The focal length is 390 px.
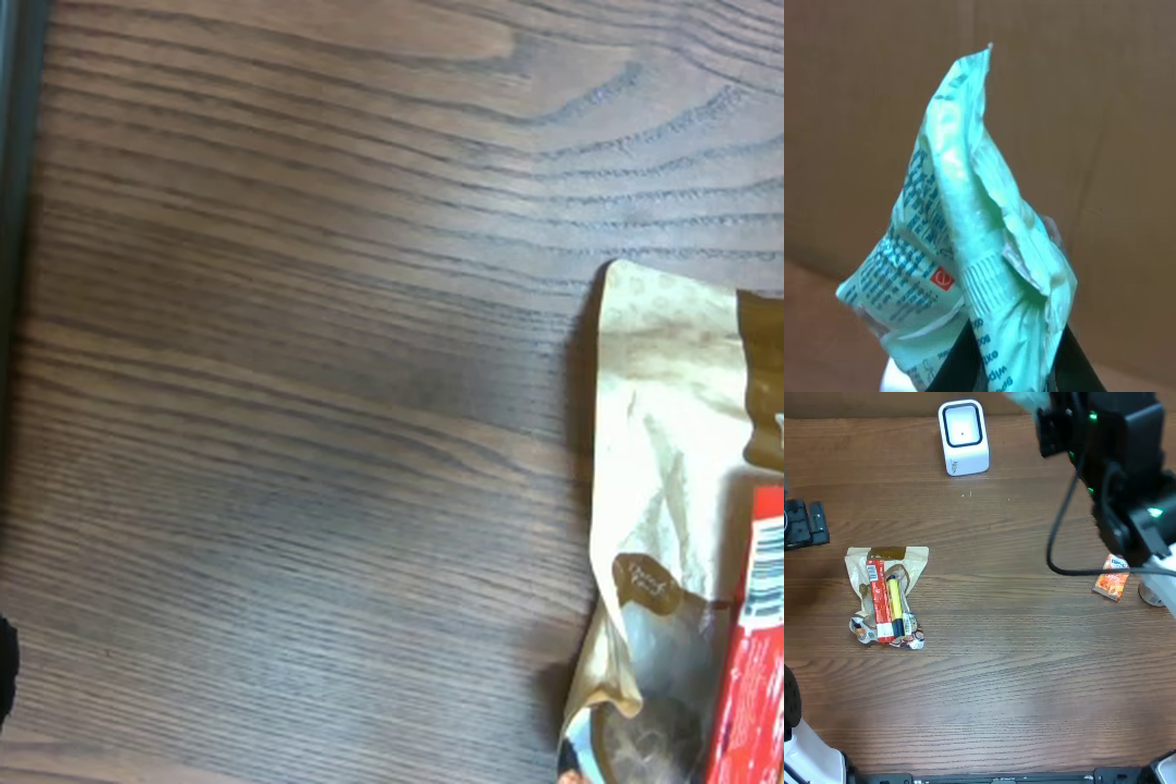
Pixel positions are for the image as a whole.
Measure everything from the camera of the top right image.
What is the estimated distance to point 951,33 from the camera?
35.5cm

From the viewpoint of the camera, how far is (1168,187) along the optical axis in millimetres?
346

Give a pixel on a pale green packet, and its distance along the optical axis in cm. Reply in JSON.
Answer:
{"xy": [964, 248], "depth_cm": 8.1}

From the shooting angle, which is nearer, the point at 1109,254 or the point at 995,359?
the point at 995,359

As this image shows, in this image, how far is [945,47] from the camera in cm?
36.5

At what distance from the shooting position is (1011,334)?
7.6 cm

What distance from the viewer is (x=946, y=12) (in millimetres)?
347

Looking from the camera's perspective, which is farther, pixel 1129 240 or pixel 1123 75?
pixel 1129 240

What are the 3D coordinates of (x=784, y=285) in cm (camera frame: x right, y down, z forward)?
(-29.4, 13.7, 61.9)

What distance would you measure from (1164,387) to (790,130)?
1.972 ft

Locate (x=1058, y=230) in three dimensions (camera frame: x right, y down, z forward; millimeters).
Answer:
(89, 39, 427)

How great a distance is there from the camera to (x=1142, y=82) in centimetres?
30.5

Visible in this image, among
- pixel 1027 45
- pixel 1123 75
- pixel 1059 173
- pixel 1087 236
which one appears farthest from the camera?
pixel 1087 236

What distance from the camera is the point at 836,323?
56.7 cm

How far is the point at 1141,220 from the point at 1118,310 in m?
0.142

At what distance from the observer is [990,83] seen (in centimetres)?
36.3

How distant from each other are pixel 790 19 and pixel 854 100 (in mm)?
102

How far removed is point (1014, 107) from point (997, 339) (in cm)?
31.4
